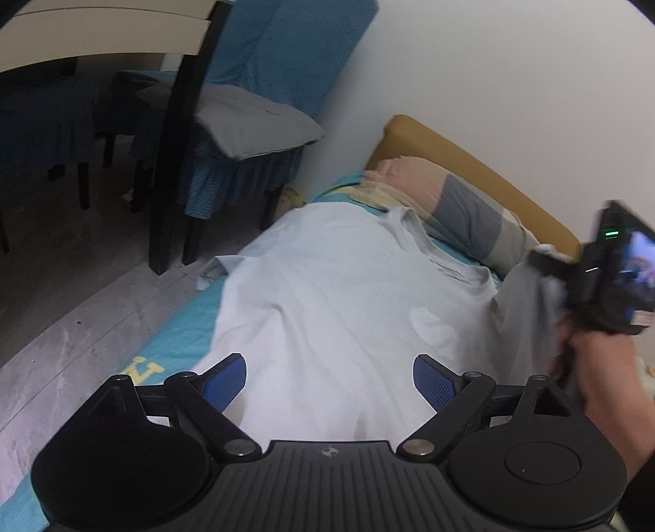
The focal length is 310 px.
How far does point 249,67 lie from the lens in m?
0.812

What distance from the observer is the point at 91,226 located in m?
0.725

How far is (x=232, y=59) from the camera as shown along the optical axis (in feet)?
2.840

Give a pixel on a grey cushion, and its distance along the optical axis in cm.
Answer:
(250,123), 60.5 cm

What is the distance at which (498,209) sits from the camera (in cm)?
63.7

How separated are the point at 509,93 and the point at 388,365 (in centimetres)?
100.2

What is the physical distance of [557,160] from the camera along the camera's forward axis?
0.762 metres

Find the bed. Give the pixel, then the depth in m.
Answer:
(180, 340), 0.240 m

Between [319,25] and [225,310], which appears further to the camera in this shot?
[319,25]

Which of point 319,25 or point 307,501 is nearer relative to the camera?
point 307,501

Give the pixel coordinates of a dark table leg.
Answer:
[176,135]

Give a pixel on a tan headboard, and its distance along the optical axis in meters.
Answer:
[471, 160], 0.822 meters

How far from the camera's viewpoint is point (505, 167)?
85.6 centimetres

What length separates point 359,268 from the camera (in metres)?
0.382

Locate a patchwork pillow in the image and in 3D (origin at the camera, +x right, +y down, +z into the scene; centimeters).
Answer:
(450, 205), at (24.7, -16.5, 57.8)

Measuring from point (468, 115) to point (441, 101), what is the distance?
0.104 m

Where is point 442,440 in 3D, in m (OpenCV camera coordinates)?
(0.027, 0.037, 0.062)

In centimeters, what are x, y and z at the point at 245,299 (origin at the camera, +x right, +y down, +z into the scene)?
(-7.9, 1.3, 27.7)

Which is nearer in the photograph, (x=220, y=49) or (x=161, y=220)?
(x=161, y=220)

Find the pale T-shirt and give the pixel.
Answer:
(328, 295)

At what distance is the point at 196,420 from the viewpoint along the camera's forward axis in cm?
6.9

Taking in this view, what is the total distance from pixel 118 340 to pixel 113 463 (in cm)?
67.6

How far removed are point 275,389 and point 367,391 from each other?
3.15 inches
